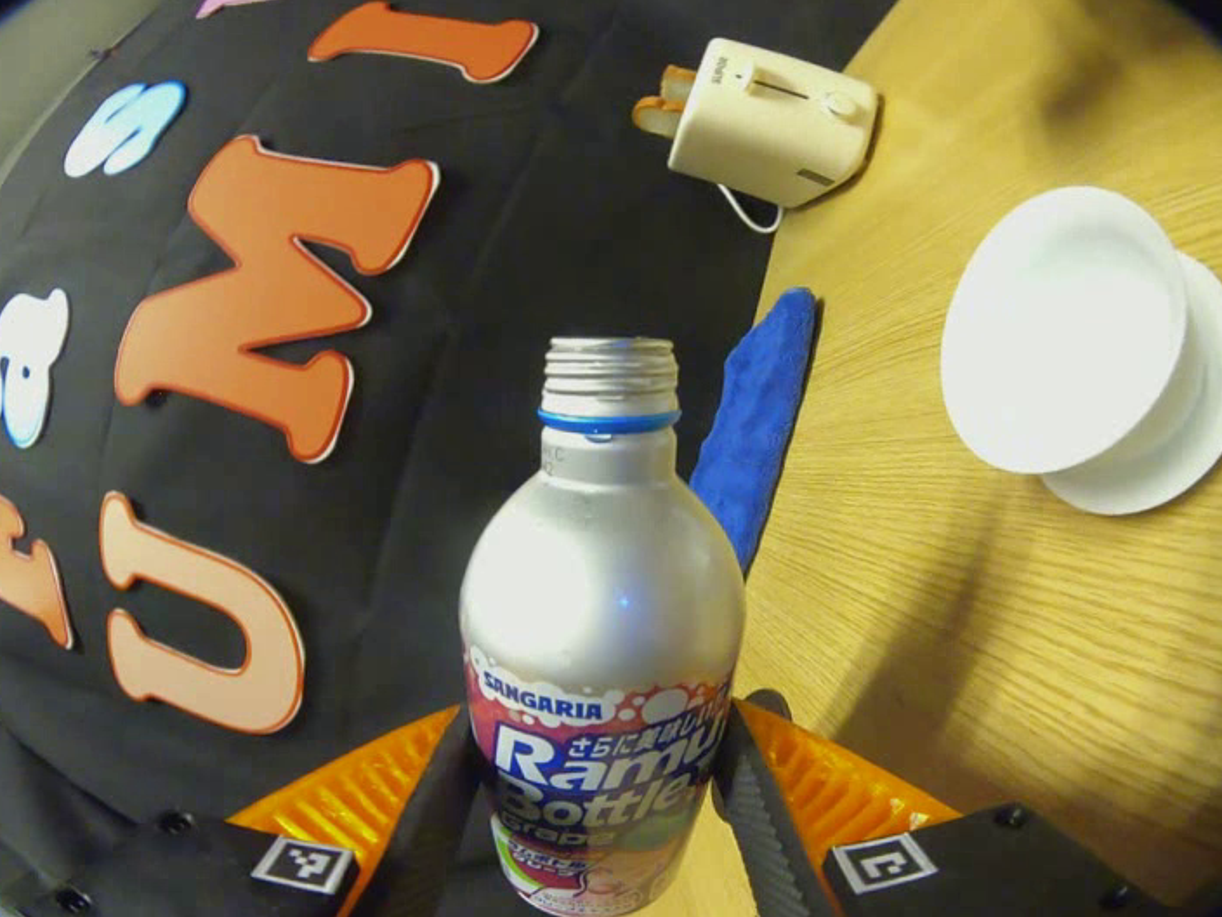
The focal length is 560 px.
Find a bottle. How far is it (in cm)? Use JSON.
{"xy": [604, 600], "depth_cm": 9.5}
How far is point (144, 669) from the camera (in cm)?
47.5
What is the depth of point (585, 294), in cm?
51.9
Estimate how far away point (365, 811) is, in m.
0.087
